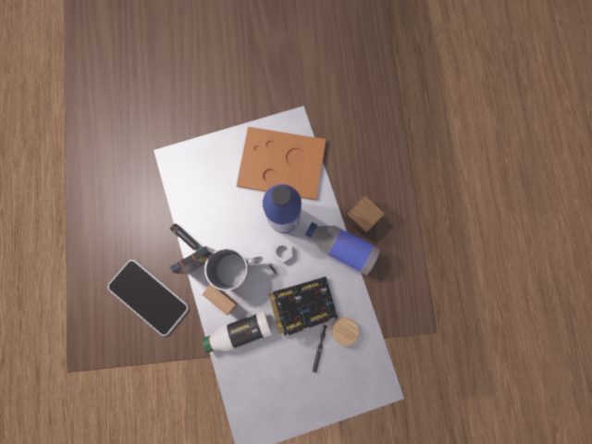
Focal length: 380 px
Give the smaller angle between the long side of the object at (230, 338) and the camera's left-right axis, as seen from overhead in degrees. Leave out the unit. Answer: 20
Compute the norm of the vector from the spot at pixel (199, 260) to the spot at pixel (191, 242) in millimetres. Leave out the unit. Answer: 73
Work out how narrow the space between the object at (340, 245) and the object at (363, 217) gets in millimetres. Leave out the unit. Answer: 14
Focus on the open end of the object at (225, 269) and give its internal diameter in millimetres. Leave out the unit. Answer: 72
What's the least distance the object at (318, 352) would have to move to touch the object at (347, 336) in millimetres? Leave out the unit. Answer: 9
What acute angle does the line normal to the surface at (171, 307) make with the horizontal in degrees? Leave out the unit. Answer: 90
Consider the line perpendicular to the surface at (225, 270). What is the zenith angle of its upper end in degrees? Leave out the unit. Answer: 0
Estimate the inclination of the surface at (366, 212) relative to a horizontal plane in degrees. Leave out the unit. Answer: 0
